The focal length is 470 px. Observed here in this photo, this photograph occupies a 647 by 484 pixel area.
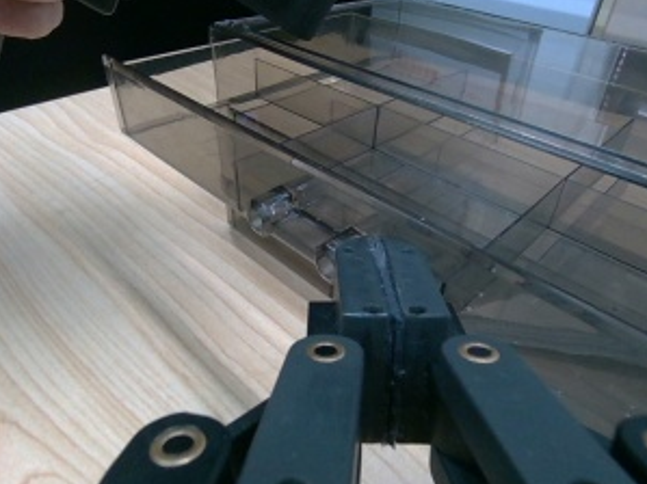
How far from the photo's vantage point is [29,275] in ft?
0.749

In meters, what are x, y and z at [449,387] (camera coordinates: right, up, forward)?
(0.018, -0.020, 0.065)

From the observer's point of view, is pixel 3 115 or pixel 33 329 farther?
pixel 3 115

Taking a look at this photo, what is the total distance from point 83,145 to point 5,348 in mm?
182

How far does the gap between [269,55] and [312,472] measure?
17.6 cm

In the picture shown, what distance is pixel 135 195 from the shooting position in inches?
11.19

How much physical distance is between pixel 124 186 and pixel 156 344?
13.2 cm

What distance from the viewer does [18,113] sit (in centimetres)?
37.3

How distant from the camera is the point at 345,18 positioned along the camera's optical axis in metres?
0.236

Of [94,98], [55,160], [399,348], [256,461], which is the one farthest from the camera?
[94,98]

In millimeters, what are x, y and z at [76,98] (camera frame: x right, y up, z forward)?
(-207, 121, 398)

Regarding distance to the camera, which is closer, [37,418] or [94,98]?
[37,418]

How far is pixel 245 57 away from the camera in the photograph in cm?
19.7

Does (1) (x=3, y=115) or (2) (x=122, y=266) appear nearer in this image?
(2) (x=122, y=266)

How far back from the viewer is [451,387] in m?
0.064

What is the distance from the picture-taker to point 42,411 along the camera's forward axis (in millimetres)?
172

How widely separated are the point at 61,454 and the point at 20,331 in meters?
0.067

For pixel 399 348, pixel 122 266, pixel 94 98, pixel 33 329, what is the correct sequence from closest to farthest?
pixel 399 348
pixel 33 329
pixel 122 266
pixel 94 98

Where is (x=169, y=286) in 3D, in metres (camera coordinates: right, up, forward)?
(-0.073, -0.021, 0.225)

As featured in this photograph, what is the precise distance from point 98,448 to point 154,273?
9.0 cm

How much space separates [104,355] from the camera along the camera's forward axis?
192mm

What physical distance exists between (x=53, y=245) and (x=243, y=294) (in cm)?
10.9

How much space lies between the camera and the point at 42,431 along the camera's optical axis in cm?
16.6
